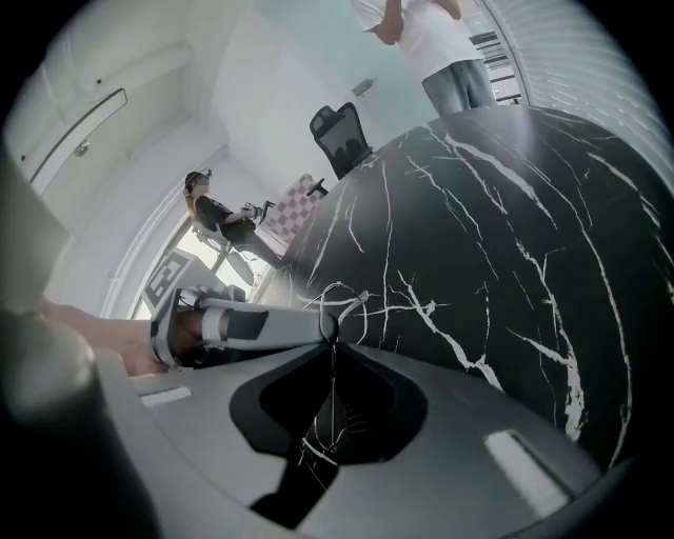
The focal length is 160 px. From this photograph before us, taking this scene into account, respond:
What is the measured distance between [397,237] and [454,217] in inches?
3.01

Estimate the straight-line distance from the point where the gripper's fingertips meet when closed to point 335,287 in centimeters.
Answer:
13.4

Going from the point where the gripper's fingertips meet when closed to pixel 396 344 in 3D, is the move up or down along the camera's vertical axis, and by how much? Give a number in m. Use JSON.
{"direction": "down", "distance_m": 0.021}

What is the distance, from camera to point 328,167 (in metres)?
1.938

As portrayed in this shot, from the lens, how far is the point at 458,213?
0.155 m

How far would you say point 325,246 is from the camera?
1.115 ft

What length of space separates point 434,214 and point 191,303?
272 millimetres

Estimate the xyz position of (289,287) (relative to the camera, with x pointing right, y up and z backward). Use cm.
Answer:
(-10.6, -5.3, -35.7)

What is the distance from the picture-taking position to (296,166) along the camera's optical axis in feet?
6.915

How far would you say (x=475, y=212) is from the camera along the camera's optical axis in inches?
5.47

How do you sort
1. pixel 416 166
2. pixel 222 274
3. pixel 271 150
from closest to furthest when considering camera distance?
1. pixel 416 166
2. pixel 271 150
3. pixel 222 274

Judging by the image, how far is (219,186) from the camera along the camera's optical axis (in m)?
2.308

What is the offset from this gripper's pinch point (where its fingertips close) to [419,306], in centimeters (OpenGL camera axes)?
(8.8, 1.3, -3.1)

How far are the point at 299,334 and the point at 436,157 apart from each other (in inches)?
14.26

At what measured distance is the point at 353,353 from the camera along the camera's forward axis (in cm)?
8.9

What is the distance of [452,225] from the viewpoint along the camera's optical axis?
15.4cm

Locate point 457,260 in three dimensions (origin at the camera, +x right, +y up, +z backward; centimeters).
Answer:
(12.1, 0.5, -13.3)

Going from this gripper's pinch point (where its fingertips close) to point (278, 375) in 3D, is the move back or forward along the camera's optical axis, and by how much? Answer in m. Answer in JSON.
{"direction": "back", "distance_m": 0.044}

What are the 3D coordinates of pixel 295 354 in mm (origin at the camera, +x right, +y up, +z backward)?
(-24, -55, -88)

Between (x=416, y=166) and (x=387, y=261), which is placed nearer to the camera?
(x=387, y=261)

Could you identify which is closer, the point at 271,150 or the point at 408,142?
the point at 408,142

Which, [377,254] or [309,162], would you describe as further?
[309,162]

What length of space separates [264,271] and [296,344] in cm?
315.8

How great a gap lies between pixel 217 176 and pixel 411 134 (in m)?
3.250

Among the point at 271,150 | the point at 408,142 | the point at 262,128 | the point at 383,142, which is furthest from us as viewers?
the point at 271,150

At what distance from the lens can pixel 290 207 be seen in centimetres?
137.4

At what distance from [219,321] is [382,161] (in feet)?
1.661
